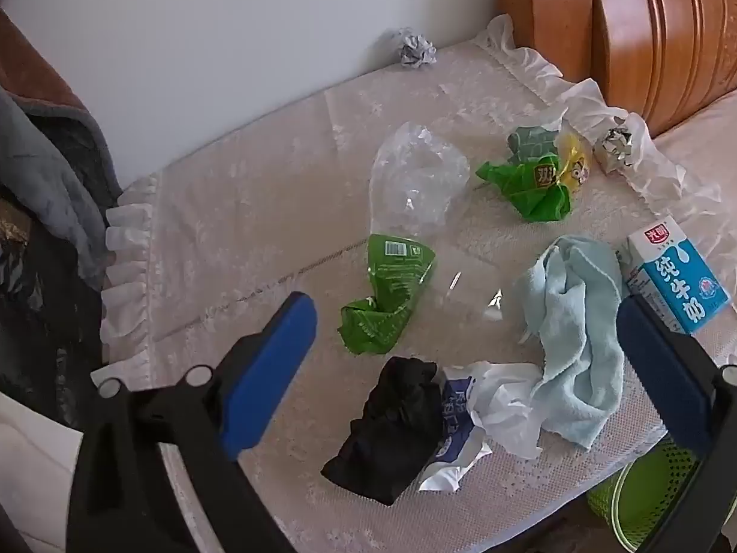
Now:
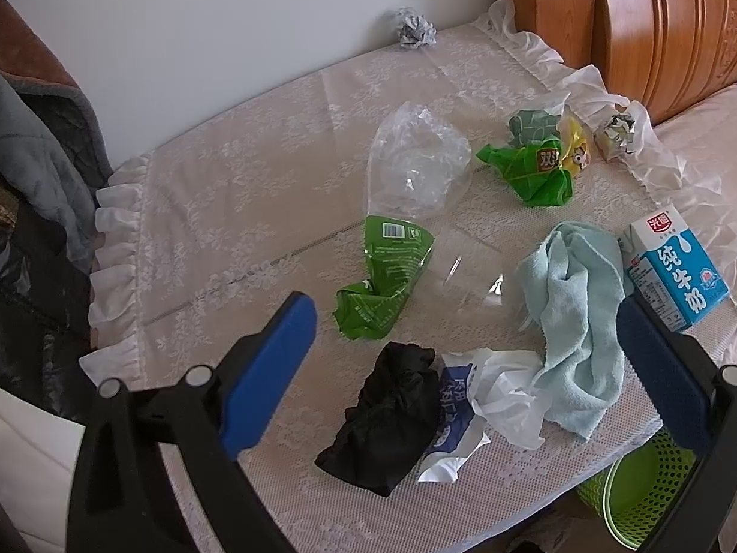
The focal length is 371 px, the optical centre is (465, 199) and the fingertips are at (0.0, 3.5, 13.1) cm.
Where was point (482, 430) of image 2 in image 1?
[482, 440]
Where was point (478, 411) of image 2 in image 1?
[478, 422]
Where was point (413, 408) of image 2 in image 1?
[416, 420]
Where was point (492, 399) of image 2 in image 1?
[491, 411]
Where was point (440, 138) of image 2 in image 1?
[440, 158]
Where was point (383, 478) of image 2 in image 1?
[388, 488]
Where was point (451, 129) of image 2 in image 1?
[450, 148]
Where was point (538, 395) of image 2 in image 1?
[536, 406]
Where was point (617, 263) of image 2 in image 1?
[615, 275]
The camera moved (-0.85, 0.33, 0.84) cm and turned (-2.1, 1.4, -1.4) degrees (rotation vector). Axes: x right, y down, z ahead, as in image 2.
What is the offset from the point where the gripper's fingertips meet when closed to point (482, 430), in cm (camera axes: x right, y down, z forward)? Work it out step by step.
Same point in image 1: (482, 440)
Lens distortion: significant, but it mostly cancels in the depth
Corrected for the turn = (482, 440) rotated by (2.1, -1.4, 1.4) degrees = (467, 421)
Disparity in x = 467 - 482 = -15 px
Pixels from centre = 467 - 465 = 2 px
Depth = (focal length * move right - pixels from centre * move ahead) / disparity = (371 * (-0.85) - 2 * 0.84) / (-15) = (-315.35 - 1.68) / (-15) = -317.03 / (-15) = 21.1 cm
Right of the camera ~ 1.1 cm
Down from the camera ~ 15.3 cm
From the fingertips = (right, down, depth) - fingertips = (1.1, 15.3, 21.1) - (0.0, 3.5, 13.1) = (1.1, 11.8, 8.0) cm
Between the fingers? no
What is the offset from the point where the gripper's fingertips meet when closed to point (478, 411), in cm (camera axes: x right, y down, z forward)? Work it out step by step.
Same point in image 1: (478, 422)
Lens distortion: too large to triangulate
Depth by eye ~ 20.7 cm
Right of the camera ~ 0.8 cm
Down from the camera ~ 13.4 cm
From the fingertips = (right, down, depth) - fingertips = (0.8, 13.4, 20.7) - (0.0, 3.5, 13.1) = (0.8, 9.9, 7.6) cm
Between the fingers? no
